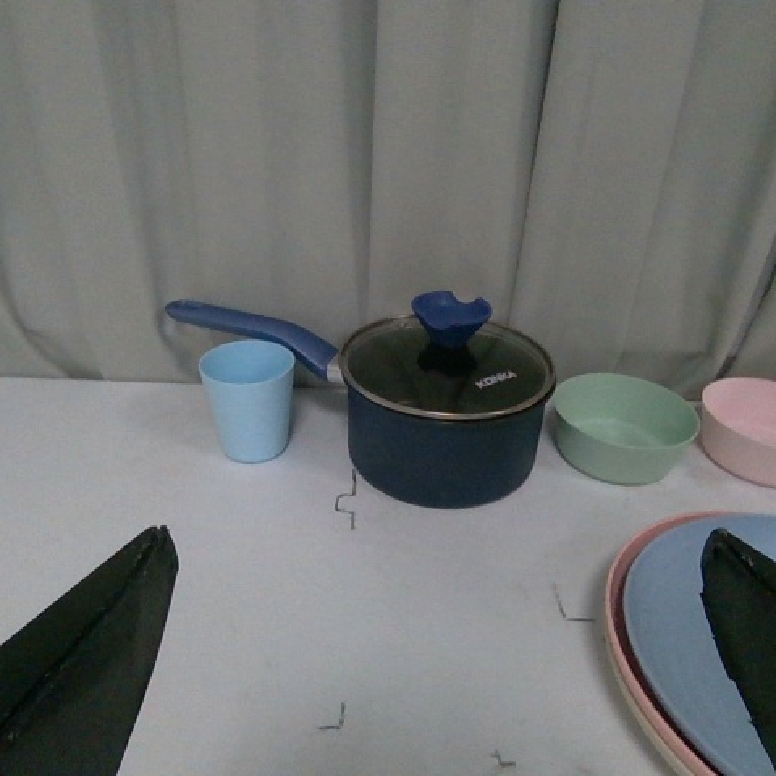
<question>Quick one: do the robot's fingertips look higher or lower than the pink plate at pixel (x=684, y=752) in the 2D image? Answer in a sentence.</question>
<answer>The robot's fingertips are higher in the 2D image.</answer>
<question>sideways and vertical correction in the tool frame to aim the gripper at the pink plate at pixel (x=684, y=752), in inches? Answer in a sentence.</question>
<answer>To line the gripper up with the pink plate at pixel (x=684, y=752) in its own frame, it should move 5.7 inches right and 9.2 inches down.</answer>
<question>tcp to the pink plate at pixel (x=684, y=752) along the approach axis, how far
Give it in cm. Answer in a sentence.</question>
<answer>Projected onto the approach axis, the distance from the fingertips to the pink plate at pixel (x=684, y=752) comes to 10.4 centimeters.</answer>
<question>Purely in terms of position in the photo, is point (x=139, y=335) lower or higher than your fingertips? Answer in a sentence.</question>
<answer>Point (x=139, y=335) is higher in the photo.</answer>
